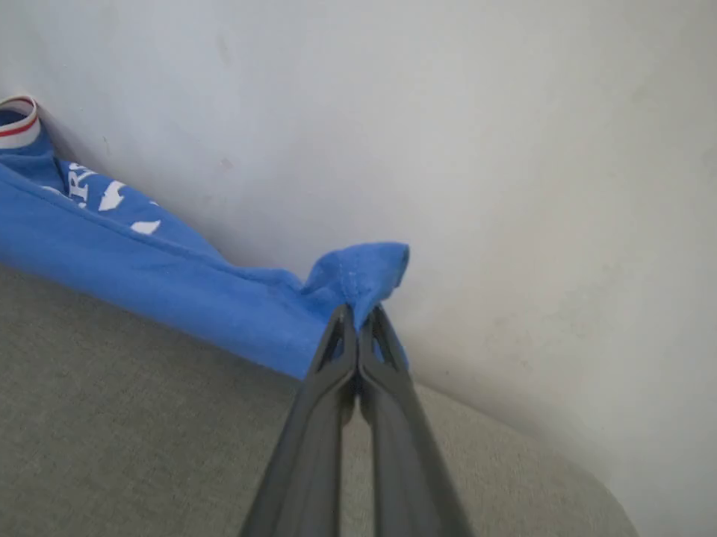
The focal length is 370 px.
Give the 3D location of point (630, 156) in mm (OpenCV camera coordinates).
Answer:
(149, -61, 197)

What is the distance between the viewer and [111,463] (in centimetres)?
19.0

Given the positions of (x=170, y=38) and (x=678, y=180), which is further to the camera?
(x=170, y=38)

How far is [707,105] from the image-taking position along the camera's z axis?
0.559 ft

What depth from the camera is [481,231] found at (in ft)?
0.850

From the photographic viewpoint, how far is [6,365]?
0.203 m

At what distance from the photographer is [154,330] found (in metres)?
0.250

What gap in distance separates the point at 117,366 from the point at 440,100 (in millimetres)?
252

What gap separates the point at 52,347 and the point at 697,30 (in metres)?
0.375

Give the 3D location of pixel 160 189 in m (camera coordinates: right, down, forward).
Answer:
(-0.185, -0.074, 0.341)

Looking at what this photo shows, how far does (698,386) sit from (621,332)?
0.088 metres

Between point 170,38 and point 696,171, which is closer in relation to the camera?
point 696,171

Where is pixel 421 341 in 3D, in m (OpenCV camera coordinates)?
(0.062, 0.072, 0.363)

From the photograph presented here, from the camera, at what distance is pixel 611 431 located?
36.1 cm

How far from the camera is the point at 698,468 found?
0.353 m

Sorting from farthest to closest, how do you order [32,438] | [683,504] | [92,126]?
[683,504] > [92,126] > [32,438]

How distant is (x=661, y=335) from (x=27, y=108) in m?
0.571

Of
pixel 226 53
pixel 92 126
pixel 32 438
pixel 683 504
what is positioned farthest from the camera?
pixel 683 504

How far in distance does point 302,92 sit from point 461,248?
0.507ft

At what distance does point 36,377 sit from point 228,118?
203 mm

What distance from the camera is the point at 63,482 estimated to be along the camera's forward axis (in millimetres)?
177

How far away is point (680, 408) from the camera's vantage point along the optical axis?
0.310m

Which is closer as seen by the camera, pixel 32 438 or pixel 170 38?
pixel 32 438
